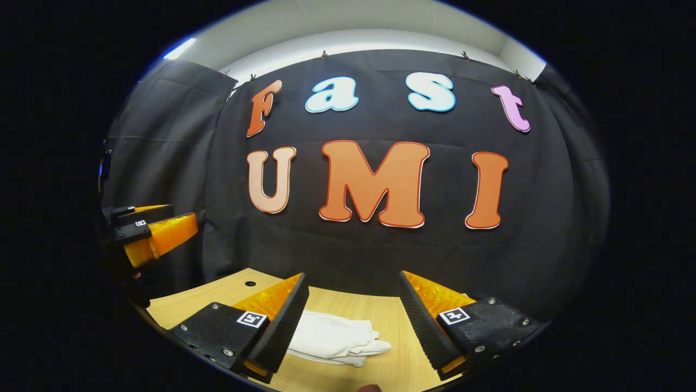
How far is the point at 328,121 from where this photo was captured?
60.5 centimetres

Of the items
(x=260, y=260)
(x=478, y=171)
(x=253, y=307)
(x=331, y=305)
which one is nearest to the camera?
(x=253, y=307)

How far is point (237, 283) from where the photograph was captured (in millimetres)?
633

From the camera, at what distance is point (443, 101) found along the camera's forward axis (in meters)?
0.498

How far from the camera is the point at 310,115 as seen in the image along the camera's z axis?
2.050 ft

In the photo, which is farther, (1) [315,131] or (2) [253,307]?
(1) [315,131]

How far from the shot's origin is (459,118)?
0.487 meters

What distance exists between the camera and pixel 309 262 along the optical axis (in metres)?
0.668

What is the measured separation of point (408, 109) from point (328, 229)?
0.589m

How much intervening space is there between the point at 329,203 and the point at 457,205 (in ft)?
1.483

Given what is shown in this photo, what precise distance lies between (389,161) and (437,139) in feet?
0.662

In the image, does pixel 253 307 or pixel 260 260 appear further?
pixel 260 260

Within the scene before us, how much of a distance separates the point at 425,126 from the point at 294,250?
0.749m

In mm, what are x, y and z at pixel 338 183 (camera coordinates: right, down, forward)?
(-38, -65, 595)

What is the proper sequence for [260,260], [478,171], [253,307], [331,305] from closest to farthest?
[253,307] < [478,171] < [331,305] < [260,260]

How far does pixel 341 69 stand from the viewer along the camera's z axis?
595 millimetres

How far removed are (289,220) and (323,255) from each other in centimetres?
20.9

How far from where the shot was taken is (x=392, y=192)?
55.6 cm

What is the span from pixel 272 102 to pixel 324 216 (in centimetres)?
71.4

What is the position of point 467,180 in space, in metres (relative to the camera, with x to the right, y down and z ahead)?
(0.409, -0.078, 0.500)

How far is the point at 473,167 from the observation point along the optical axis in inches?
19.28

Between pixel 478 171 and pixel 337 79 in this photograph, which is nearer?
pixel 478 171

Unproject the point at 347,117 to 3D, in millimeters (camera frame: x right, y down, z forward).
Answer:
(-8, -353, 585)
